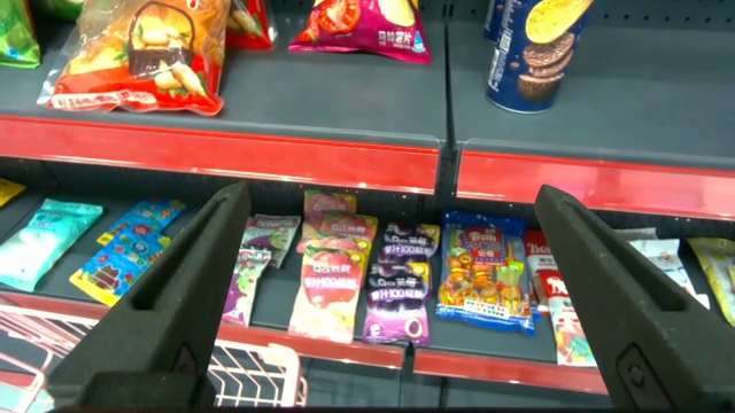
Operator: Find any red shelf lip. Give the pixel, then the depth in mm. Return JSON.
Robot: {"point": [586, 182], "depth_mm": 322}
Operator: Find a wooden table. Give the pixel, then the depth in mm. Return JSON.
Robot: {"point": null, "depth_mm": null}
